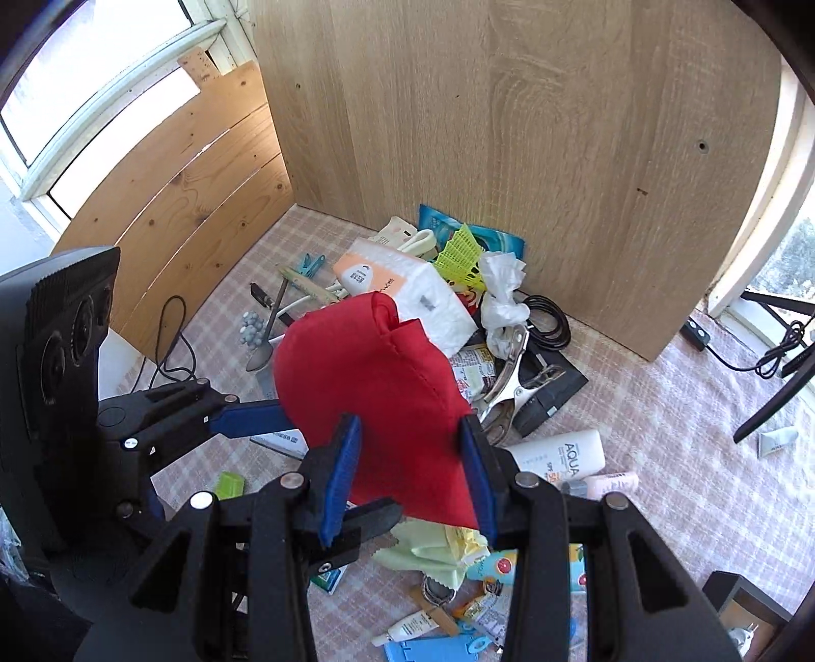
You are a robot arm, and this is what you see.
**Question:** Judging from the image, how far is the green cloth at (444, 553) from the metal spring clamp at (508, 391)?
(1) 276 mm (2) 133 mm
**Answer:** (2)

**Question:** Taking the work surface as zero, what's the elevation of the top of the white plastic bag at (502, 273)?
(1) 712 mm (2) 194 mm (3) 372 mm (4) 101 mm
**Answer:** (4)

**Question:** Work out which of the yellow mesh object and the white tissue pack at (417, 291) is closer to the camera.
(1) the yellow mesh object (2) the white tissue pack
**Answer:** (2)

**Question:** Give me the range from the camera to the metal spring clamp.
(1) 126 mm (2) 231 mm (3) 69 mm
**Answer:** (2)

